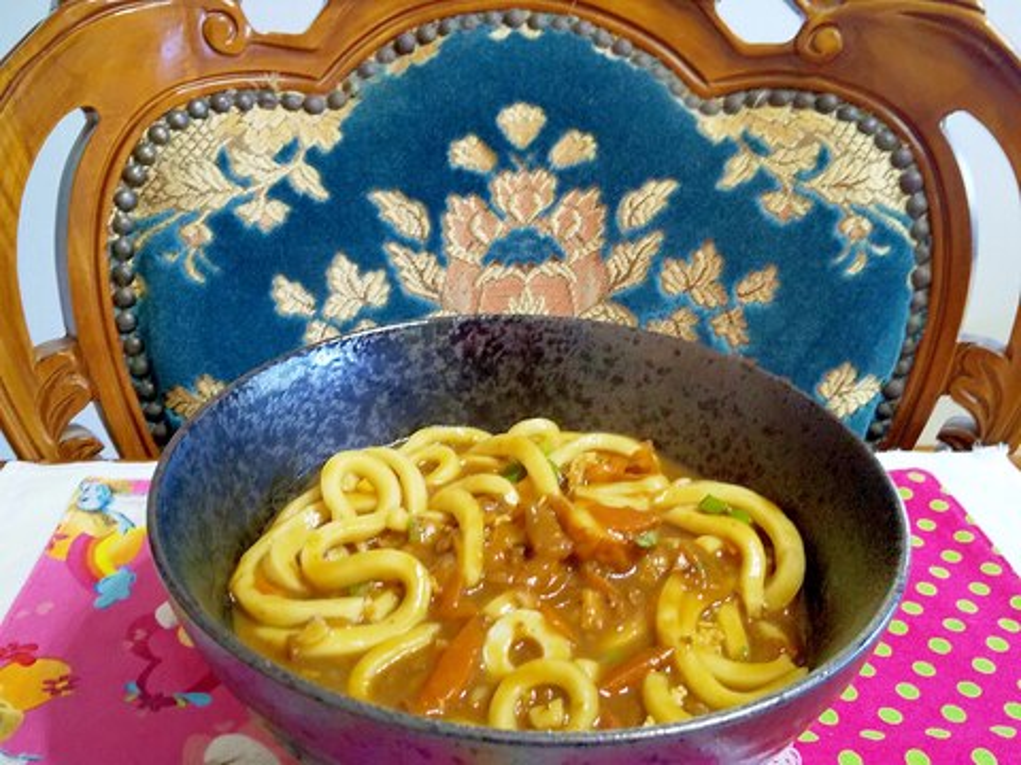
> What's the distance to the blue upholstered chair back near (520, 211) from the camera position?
74.1 cm
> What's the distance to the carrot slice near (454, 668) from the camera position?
46.9 cm
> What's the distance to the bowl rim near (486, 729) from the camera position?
39.6 cm
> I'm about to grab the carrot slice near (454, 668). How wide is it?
1.1 cm
